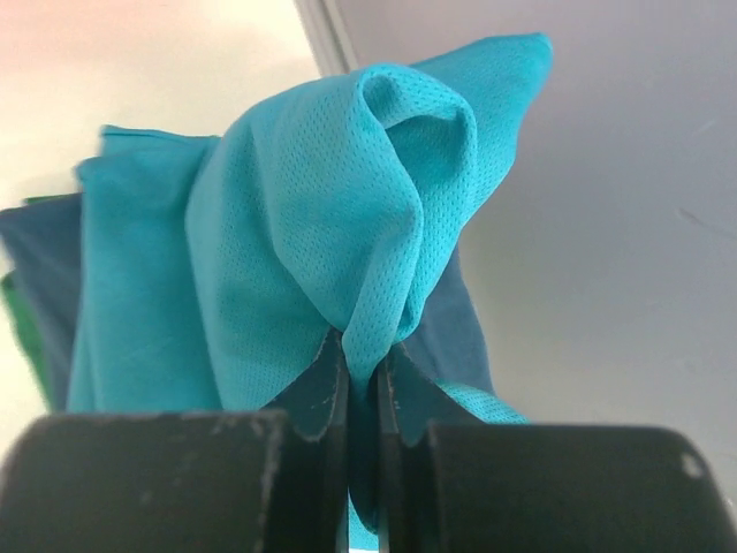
[request] Distance of the spot at <280, 32> from the lens?
A. 22.9 inches B. 4.3 inches C. 7.6 inches D. 13.1 inches
[reply] D
[request] The spot at <27, 370> — depth?
A. 20.0 inches B. 10.1 inches
[reply] B
[request] Give me the difference in range between the spot at <2, 273> and the spot at <282, 445>, the first being farther.
A. 13.8 inches B. 38.6 inches C. 23.1 inches D. 8.3 inches
[reply] D
